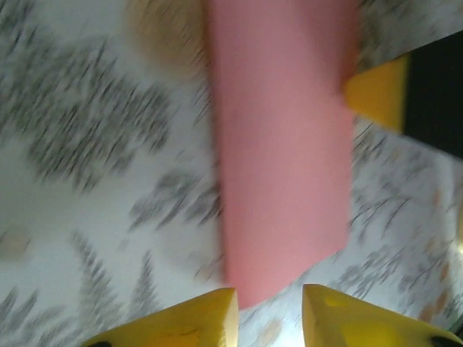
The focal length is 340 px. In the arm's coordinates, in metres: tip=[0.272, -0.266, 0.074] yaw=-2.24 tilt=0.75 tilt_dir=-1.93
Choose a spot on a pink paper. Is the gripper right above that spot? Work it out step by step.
Pink paper: pixel (279, 125)
Going straight down, the gripper lands at: (170, 237)
Gap right in the picture ≈ 0.059 m
Gap up in the picture ≈ 0.042 m
Picture right, in the arm's axes = (cos(yaw), sin(yaw)) = (cos(-2.24), sin(-2.24)) = (-0.620, -0.784)
Picture up, in the arm's axes = (-sin(yaw), cos(yaw)) = (0.784, -0.620)
Move = gap right × picture right + gap up × picture up = 0.059 × (-0.620, -0.784) + 0.042 × (0.784, -0.620) = (-0.004, -0.072) m
Target = tip + move = (0.272, -0.266) + (-0.004, -0.072) = (0.268, -0.338) m
Length of the move = √((-0.004)² + (-0.072)²) = 0.072 m
Lined up (within 0.02 m)? 0.072 ≥ 0.02, so no
